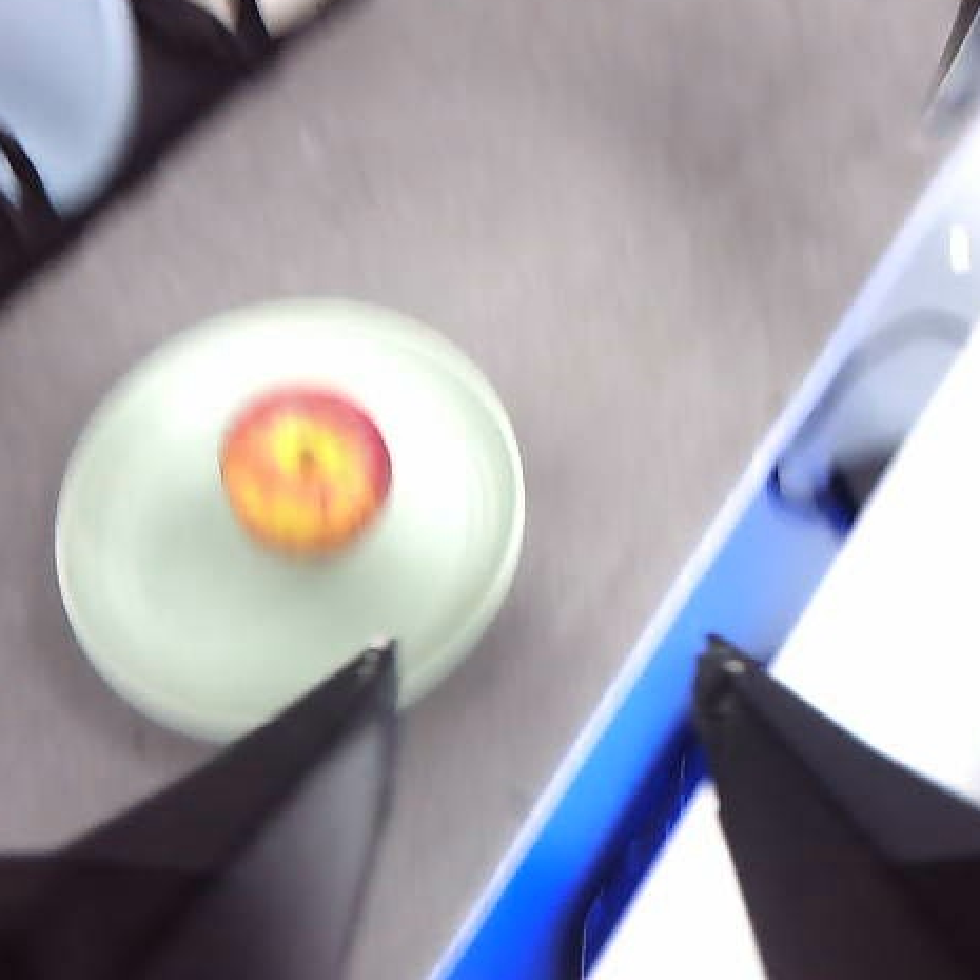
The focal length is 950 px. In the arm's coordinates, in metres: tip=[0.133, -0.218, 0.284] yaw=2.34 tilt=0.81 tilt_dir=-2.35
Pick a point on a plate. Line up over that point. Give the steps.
Plate: at (178, 603)
Where the gripper would land: (568, 849)
Offset right in the image ≈ -0.170 m
Offset up in the image ≈ 0.102 m
Image right, in the arm's axes = (cos(yaw), sin(yaw)) = (cos(2.34), sin(2.34)) = (-0.696, 0.718)
Image up, in the arm's axes = (-sin(yaw), cos(yaw)) = (-0.718, -0.696)
Move = offset right × image right + offset up × image up = -0.170 × (-0.696, 0.718) + 0.102 × (-0.718, -0.696) = (0.045, -0.193) m
Target = tip + move = (0.133, -0.218) + (0.045, -0.193) = (0.178, -0.411) m
Distance to move = √(0.045² + (-0.193)²) = 0.198 m
Lined up already (within 0.02 m)? 0.198 ≥ 0.02, so no
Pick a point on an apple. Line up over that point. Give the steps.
Apple: at (304, 468)
Where the gripper would land: (568, 849)
Offset right in the image ≈ -0.103 m
Offset up in the image ≈ 0.137 m
Image right, in the arm's axes = (cos(yaw), sin(yaw)) = (cos(2.34), sin(2.34)) = (-0.696, 0.718)
Image up, in the arm's axes = (-sin(yaw), cos(yaw)) = (-0.718, -0.696)
Move = offset right × image right + offset up × image up = -0.103 × (-0.696, 0.718) + 0.137 × (-0.718, -0.696) = (-0.027, -0.169) m
Target = tip + move = (0.133, -0.218) + (-0.027, -0.169) = (0.106, -0.387) m
Distance to move = √((-0.027)² + (-0.169)²) = 0.171 m
Lined up already (within 0.02 m)? 0.171 ≥ 0.02, so no
